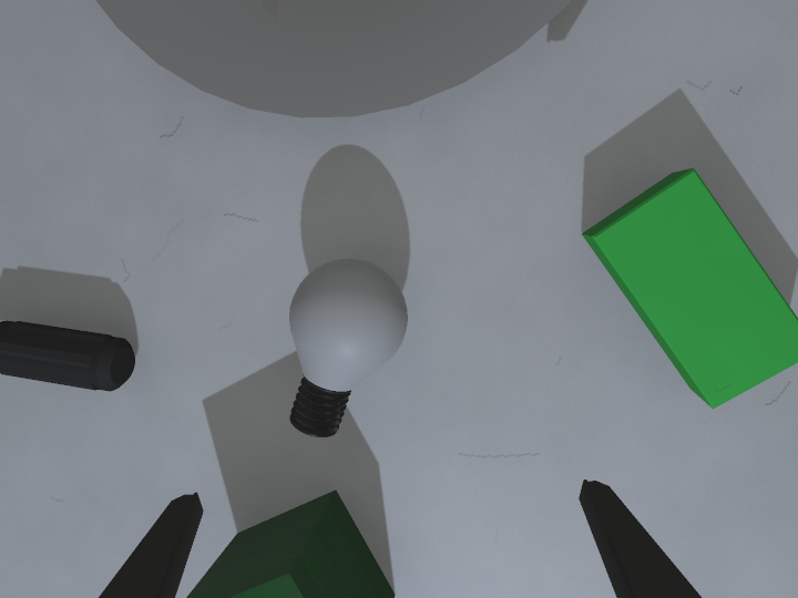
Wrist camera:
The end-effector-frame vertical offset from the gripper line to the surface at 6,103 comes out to 4.4 centimeters up.
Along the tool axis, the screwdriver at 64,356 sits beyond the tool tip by 8.4 centimeters.
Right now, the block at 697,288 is 10.4 centimeters from the gripper tips.
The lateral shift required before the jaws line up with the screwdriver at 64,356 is 11.3 centimeters left.
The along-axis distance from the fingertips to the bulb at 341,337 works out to 5.5 centimeters.
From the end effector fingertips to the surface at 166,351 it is 13.3 centimeters.
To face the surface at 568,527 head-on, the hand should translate 6.2 centimeters right and 8.0 centimeters down.
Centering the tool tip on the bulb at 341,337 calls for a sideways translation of 1.3 centimeters left.
